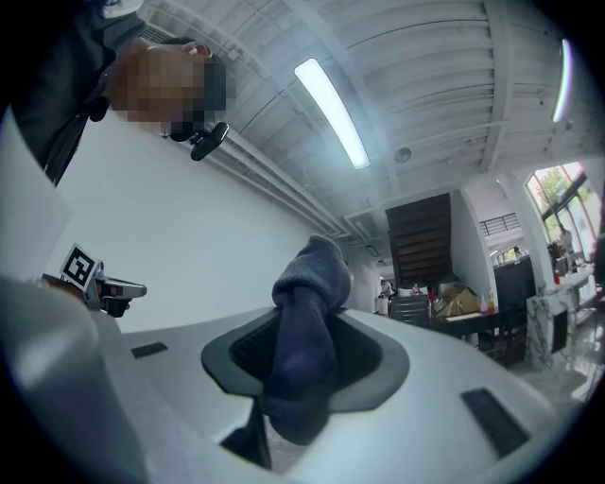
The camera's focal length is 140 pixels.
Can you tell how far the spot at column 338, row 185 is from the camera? 2.17m
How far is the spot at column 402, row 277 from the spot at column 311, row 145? 3.61m
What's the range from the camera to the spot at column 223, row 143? 1.15m
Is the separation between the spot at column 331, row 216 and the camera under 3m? yes
